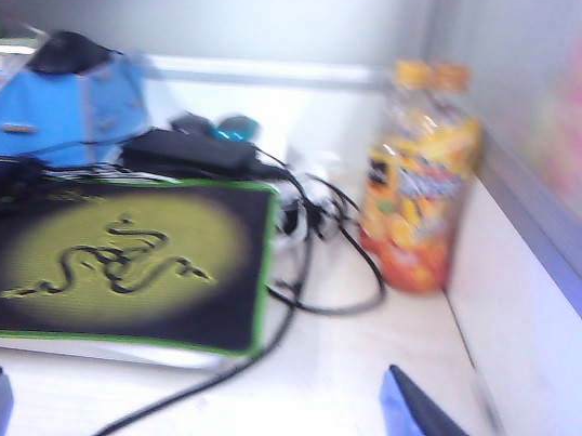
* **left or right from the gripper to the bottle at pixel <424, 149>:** Right
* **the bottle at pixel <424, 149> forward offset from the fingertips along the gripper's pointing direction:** 317 mm
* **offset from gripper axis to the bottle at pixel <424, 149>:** Right 160 mm and down 123 mm
